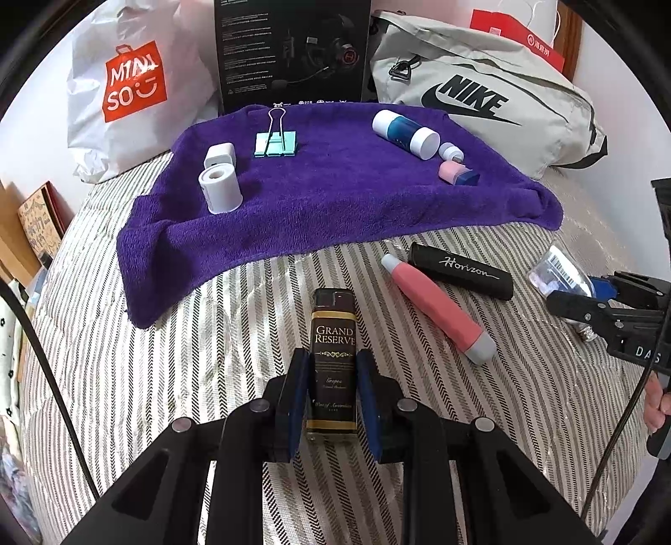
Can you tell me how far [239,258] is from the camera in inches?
6.09

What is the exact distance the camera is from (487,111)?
0.779ft

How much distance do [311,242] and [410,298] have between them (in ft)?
0.229

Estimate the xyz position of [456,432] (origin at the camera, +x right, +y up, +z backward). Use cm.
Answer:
(4.0, -4.6, -6.7)

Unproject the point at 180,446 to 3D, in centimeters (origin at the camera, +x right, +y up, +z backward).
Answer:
(-4.4, -4.5, -5.5)

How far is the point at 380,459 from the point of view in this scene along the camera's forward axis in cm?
6.6

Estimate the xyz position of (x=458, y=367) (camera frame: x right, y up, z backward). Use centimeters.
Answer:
(7.0, -4.2, -12.6)

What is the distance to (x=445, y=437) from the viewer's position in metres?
0.061

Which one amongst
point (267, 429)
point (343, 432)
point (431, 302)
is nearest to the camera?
point (267, 429)

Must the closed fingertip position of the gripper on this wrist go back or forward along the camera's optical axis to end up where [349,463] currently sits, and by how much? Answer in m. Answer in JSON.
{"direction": "back", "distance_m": 0.032}

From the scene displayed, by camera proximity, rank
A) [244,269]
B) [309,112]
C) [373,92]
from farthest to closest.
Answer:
1. [373,92]
2. [309,112]
3. [244,269]

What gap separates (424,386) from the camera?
121mm

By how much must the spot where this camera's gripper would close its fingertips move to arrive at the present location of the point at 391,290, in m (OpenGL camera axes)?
(0.036, 0.035, -0.023)

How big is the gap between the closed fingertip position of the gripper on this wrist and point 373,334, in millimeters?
26

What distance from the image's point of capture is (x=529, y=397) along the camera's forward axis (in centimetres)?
11.2

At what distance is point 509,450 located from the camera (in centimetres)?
5.1

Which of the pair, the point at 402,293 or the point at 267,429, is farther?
the point at 402,293

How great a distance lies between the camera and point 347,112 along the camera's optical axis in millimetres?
264

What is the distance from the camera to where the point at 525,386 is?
117mm

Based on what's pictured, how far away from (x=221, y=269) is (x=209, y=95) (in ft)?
0.973

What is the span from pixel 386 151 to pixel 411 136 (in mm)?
33

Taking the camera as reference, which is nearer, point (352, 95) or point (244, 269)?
point (244, 269)

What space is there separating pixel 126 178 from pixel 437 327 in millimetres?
387

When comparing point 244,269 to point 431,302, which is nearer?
point 431,302

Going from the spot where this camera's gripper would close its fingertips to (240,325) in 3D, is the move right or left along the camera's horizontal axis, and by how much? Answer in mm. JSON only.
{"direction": "left", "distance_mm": 51}

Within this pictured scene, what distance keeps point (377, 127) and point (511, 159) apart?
208 millimetres

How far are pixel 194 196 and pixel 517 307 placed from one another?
0.266 metres
